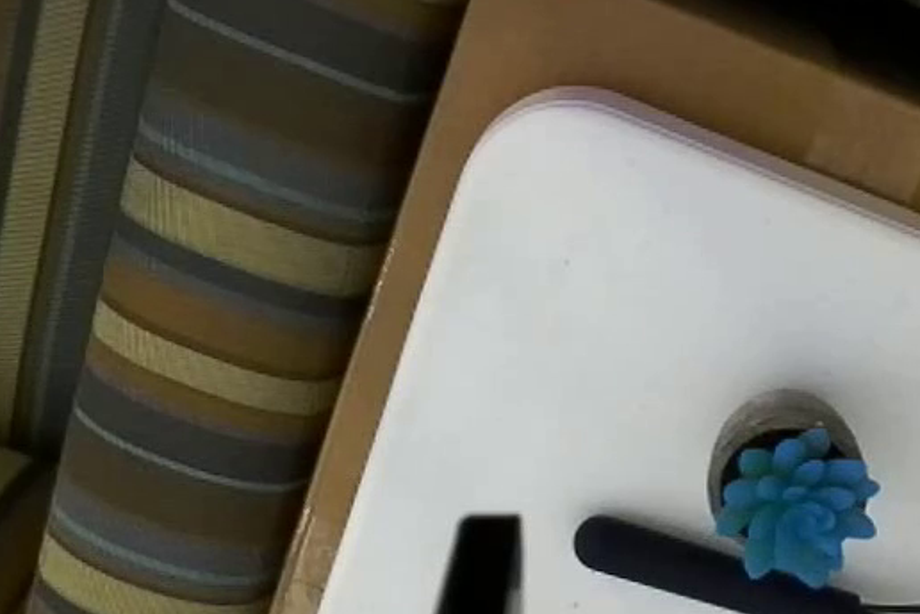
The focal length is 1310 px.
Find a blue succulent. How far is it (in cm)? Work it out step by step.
Location: (799, 491)
Opposite edges: (739, 455), (841, 553)
Size in pixels = sqrt((841 - 739)^2 + (553 - 455)^2) = 141 px
Real size ≈ 5.4 cm
Depth = focal length * real size / size in pixels = 1310 * 5.4 / 141 = 50.2 cm
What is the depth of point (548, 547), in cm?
58.0
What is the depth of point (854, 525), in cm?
49.4
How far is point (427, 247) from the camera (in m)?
0.561
